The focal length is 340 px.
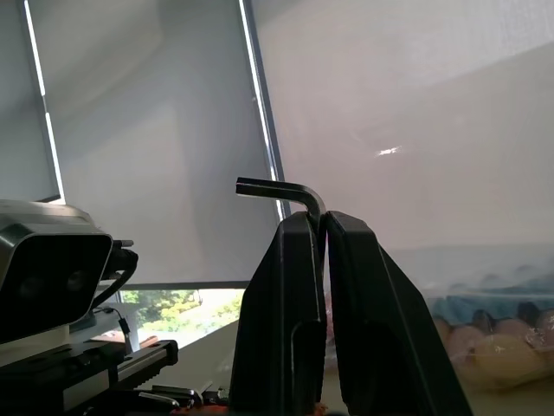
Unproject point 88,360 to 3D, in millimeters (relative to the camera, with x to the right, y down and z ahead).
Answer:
(-70, 58, 129)

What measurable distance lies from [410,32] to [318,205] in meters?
0.73

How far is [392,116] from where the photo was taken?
0.72 metres

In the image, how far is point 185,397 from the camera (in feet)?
0.51

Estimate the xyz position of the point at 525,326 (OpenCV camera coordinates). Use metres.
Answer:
(0.252, 0.118, 0.335)

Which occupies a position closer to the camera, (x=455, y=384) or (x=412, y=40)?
(x=455, y=384)

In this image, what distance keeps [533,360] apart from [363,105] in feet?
1.87

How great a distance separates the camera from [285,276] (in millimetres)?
67

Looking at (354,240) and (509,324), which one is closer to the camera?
(354,240)

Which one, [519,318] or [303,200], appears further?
[519,318]

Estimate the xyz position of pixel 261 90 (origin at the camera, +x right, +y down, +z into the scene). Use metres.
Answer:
(-0.027, -0.304, 0.886)

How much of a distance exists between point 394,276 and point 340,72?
0.79 m

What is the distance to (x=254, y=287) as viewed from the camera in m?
0.07

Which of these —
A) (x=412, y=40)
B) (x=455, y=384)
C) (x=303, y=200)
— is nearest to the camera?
(x=455, y=384)

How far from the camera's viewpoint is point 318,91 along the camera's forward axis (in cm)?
80.9

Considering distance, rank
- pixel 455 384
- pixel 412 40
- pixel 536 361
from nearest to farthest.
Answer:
pixel 455 384 < pixel 536 361 < pixel 412 40

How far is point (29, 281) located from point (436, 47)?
75.3 cm

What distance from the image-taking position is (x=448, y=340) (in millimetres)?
371

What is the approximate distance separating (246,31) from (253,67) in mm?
96

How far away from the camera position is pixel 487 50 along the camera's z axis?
1.996ft

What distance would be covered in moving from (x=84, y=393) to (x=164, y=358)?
5.0cm

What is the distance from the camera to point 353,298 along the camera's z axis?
0.210 feet

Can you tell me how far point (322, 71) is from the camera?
2.619 feet
